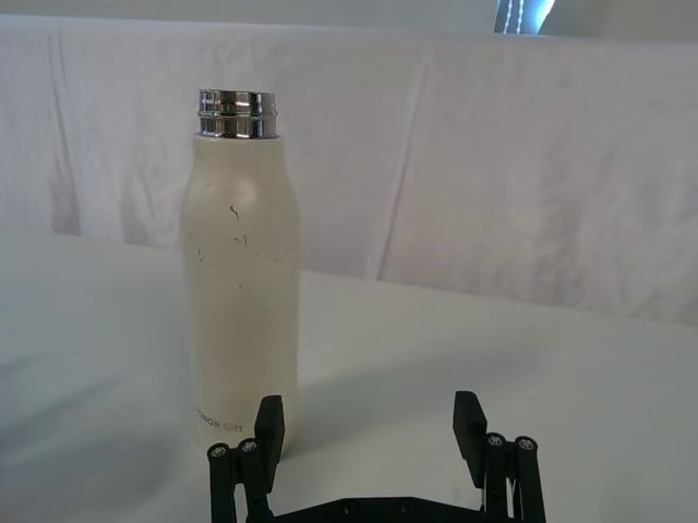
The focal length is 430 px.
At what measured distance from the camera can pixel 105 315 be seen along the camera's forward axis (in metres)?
0.443

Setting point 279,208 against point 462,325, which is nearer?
point 279,208

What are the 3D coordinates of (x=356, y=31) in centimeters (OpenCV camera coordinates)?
(0.4, -29.2, 52.4)

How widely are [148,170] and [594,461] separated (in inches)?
26.19

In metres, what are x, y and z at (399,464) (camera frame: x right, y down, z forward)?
(0.031, 0.131, 0.285)

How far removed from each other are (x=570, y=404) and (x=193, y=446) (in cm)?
29.5

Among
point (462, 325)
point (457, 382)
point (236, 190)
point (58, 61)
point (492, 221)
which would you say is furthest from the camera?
point (58, 61)

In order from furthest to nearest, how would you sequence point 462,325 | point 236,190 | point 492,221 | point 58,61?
point 58,61 → point 492,221 → point 462,325 → point 236,190

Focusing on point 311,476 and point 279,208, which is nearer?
point 279,208

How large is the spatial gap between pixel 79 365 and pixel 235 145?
27.2cm

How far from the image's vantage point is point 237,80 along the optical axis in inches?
22.73

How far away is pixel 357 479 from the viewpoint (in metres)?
0.271

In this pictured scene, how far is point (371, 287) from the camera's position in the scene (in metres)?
0.557

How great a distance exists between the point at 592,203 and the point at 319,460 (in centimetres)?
46.1

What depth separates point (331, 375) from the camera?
37.3 cm

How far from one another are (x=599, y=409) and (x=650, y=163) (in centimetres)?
32.6

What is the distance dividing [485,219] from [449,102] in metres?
0.156

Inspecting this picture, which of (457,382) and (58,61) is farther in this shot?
(58,61)

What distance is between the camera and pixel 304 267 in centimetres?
64.5

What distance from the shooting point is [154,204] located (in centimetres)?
67.5

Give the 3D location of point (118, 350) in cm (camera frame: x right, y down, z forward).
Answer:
(-21.2, 7.4, 38.6)

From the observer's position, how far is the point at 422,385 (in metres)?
0.367

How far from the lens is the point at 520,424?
328mm
